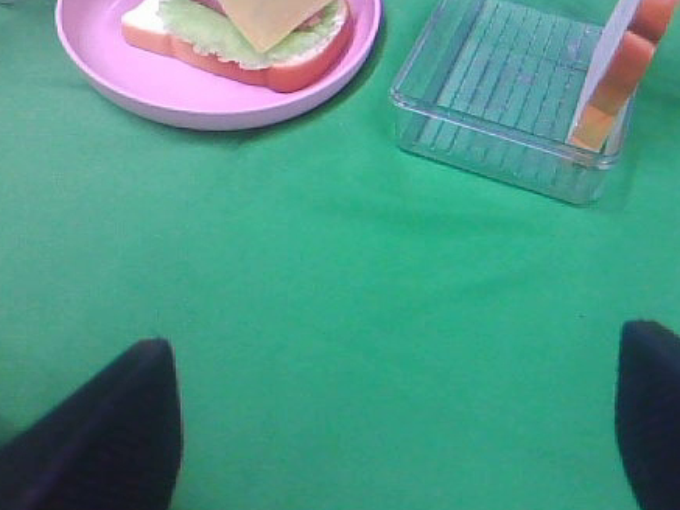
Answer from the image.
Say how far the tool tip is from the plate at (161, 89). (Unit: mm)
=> roughly 404 millimetres
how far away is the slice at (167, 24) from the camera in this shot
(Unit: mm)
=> roughly 496 millimetres
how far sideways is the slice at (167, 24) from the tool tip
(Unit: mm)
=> left 131 millimetres
